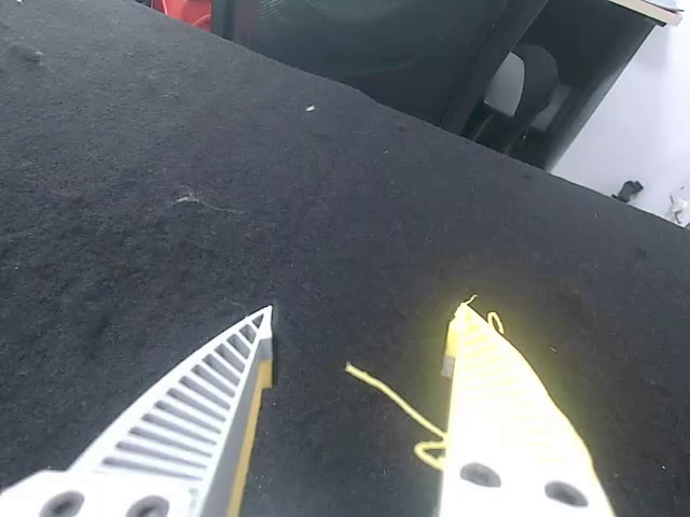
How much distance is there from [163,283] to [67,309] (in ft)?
0.14

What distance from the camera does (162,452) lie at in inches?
3.31

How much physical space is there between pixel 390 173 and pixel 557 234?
131 mm

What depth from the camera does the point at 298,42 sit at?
0.71 m

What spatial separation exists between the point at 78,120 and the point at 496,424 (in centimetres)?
31.1

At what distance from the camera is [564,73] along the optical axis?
1.66 m

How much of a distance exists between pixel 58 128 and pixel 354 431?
0.25 metres

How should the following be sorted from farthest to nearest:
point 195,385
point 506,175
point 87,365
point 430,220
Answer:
point 506,175 > point 430,220 > point 87,365 > point 195,385

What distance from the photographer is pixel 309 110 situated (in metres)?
0.39

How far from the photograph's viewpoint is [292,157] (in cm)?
33.9

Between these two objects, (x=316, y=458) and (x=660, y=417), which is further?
(x=660, y=417)

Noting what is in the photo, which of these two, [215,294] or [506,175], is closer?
[215,294]

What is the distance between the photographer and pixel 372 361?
243 mm

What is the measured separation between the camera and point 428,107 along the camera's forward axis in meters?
0.72

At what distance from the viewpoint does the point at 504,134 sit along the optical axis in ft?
3.06

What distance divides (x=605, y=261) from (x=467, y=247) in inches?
4.40

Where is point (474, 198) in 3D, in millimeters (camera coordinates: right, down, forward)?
(106, -41, 364)

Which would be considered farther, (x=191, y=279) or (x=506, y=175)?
(x=506, y=175)

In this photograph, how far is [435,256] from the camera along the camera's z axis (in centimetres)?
30.9

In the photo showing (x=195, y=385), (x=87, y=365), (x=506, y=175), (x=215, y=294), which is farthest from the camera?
(x=506, y=175)

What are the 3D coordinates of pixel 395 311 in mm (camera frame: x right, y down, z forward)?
(35, 32, 269)

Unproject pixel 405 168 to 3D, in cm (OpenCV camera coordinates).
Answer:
(5.6, -6.3, 36.7)

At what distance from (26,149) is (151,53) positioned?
0.476 feet
